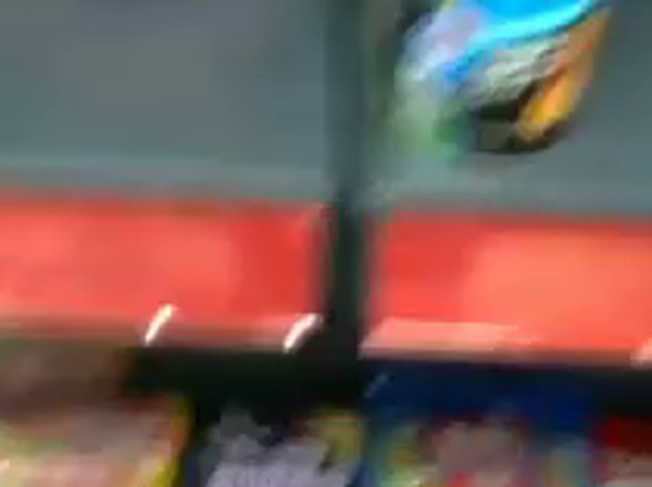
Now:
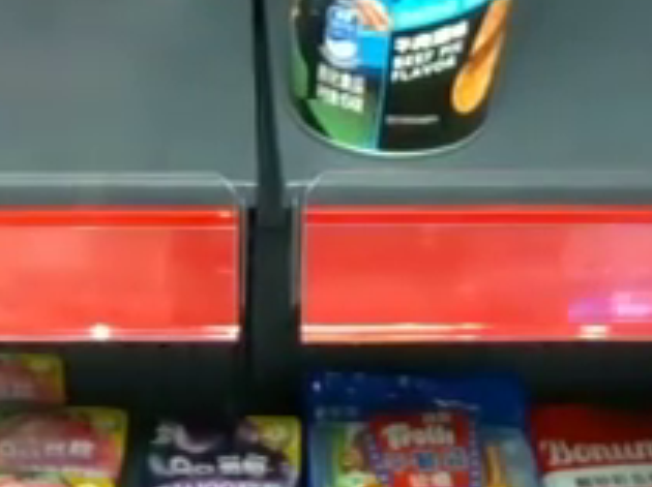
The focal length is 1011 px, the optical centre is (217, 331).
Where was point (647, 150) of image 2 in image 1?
out of view
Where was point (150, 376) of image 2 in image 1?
[213, 365]
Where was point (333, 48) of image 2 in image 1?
[417, 57]
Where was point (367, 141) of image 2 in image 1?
[446, 149]
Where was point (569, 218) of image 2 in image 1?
[640, 236]
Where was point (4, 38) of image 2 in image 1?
[95, 34]
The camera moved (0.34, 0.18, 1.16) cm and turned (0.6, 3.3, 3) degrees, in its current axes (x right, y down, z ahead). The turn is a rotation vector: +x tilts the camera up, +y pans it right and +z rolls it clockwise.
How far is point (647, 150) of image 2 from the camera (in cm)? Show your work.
Same point in image 1: out of view, so can't triangulate
Depth by eye ≈ 29.9 cm
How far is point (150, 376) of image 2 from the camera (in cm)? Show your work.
Same point in image 1: (213, 365)
Lens distortion: small
With the camera's turn undone = (213, 365) rotated by (-0.6, -3.3, -3) degrees = (157, 377)
Shift in x = 157 − 150 = 7 px, too small to triangulate
Depth by eye ≈ 75.7 cm
